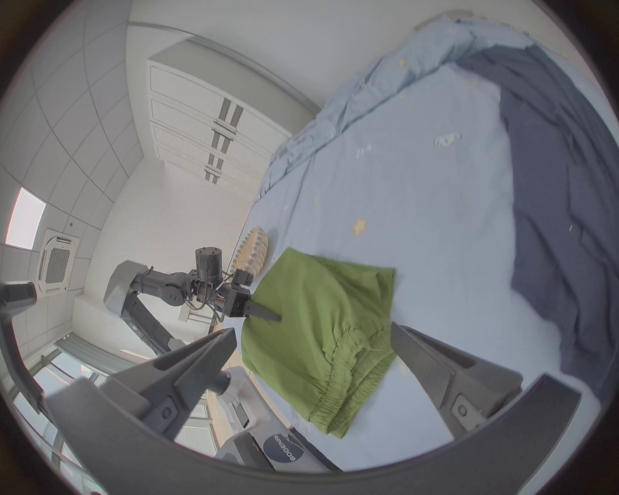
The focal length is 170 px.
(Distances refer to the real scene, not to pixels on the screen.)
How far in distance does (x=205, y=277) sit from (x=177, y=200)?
11.916 ft

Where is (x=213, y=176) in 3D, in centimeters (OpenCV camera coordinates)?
(-133.1, -100.4, 203.1)

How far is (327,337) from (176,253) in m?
3.648

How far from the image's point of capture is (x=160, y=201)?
2601mm

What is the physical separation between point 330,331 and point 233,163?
206.9 cm

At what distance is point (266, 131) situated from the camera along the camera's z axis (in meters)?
1.232

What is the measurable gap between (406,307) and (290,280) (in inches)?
8.17

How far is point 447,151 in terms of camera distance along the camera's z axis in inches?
8.18

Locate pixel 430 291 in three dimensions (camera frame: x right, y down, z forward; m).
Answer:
(0.153, 0.054, 0.176)

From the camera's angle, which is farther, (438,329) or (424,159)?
(424,159)

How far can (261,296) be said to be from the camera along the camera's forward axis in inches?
12.88

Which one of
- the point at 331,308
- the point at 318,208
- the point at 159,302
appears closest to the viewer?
the point at 331,308

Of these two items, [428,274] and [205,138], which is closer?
[428,274]

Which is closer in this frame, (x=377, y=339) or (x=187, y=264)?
(x=377, y=339)

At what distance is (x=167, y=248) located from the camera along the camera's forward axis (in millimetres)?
2667

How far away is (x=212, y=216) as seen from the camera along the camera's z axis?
123.86 inches

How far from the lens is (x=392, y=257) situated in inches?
9.48

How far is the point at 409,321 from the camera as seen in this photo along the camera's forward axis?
18.4cm

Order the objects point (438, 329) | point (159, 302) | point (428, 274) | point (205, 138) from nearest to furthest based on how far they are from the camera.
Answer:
point (438, 329)
point (428, 274)
point (205, 138)
point (159, 302)

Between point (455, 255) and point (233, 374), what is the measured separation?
25.88 inches

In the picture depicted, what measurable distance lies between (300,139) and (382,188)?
2.196ft

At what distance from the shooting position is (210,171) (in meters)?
1.927

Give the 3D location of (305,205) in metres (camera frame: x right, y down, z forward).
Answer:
(-0.013, -0.146, 0.561)
